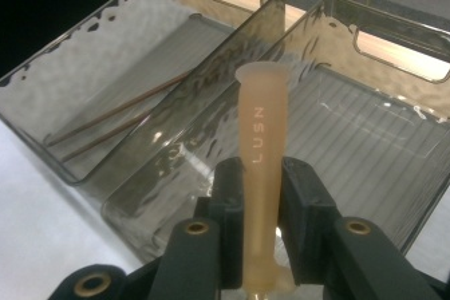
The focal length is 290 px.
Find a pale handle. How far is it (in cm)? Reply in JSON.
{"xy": [261, 77], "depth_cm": 8.6}
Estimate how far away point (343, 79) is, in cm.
30.3
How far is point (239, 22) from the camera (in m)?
0.360
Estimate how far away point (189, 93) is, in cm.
23.6
